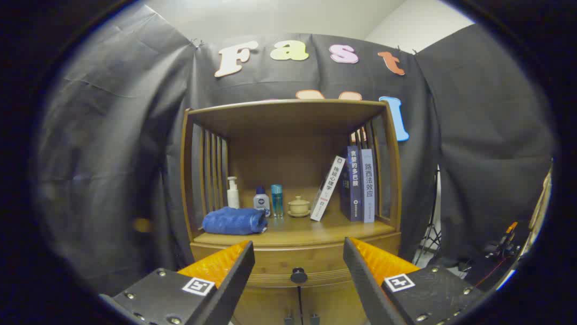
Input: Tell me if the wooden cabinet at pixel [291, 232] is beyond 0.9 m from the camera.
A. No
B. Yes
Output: A
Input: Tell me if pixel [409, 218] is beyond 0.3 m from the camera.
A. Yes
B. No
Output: A
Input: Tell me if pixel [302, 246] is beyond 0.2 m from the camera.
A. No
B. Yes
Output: B
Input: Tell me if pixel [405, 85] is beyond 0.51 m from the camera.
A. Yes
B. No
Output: A
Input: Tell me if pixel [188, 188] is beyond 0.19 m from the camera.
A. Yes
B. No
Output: A
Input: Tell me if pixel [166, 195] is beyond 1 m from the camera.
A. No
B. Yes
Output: A
